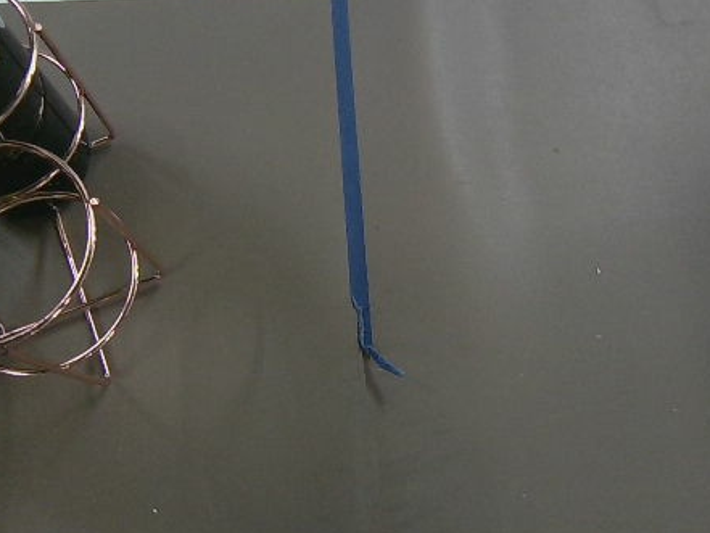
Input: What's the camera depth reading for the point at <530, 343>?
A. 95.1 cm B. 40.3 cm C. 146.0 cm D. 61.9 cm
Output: B.
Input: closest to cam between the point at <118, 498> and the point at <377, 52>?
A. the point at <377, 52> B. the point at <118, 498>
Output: B.
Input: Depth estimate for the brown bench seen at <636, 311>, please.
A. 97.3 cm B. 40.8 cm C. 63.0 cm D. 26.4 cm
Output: B.
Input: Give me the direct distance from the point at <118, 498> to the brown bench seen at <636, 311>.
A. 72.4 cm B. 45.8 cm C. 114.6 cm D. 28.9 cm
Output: D.
